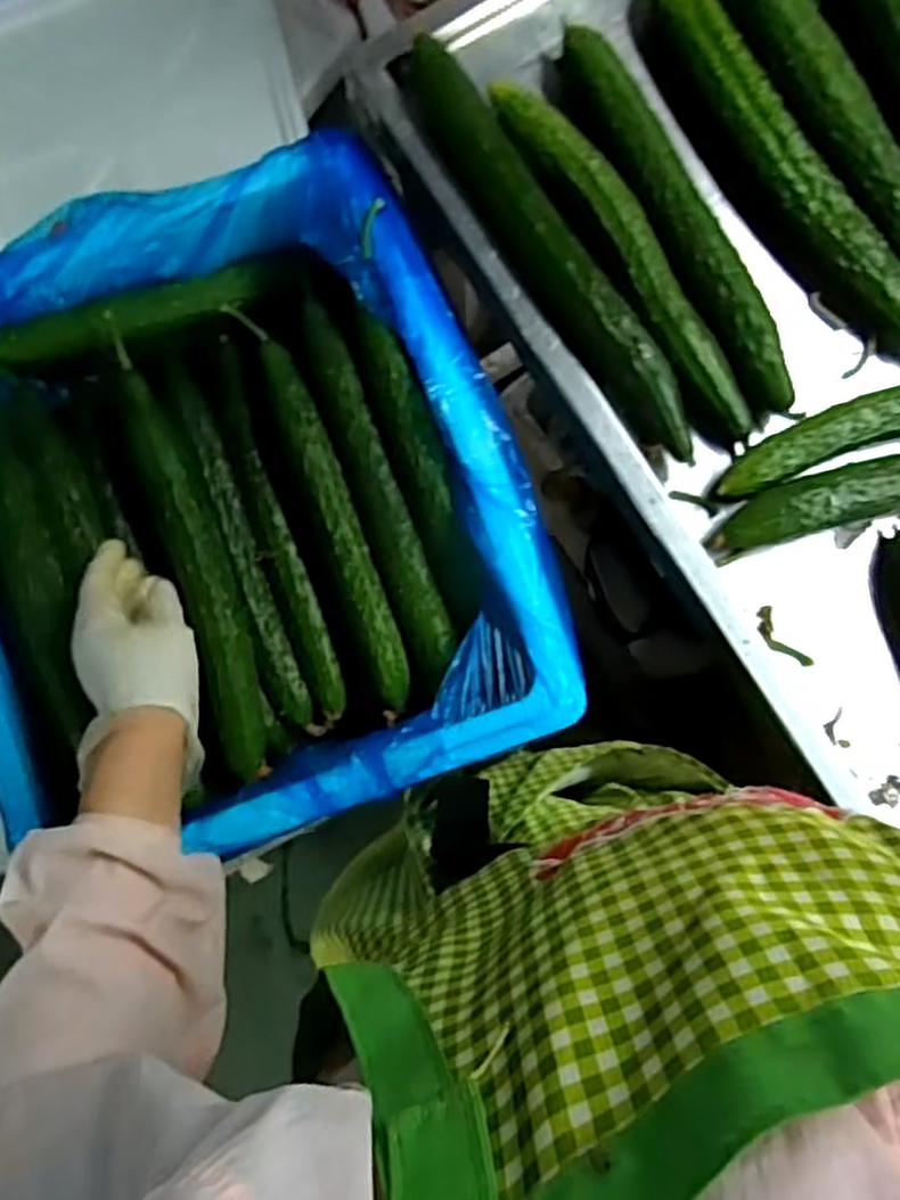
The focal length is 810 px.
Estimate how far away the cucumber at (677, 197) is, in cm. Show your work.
Endpoints: (566, 25), (789, 409)
True size ~ 28.3 cm
Apparent size = sqrt((789 - 566)**2 + (409 - 25)**2) = 444 px
Distance = focal length * true size / apparent size = 810 * 28.3 / 444 = 51.6 cm
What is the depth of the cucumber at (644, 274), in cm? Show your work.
Endpoints: (510, 84), (753, 431)
True size ~ 26.8 cm
Apparent size = sqrt((753 - 510)**2 + (431 - 84)**2) = 424 px
Distance = focal length * true size / apparent size = 810 * 26.8 / 424 = 51.2 cm
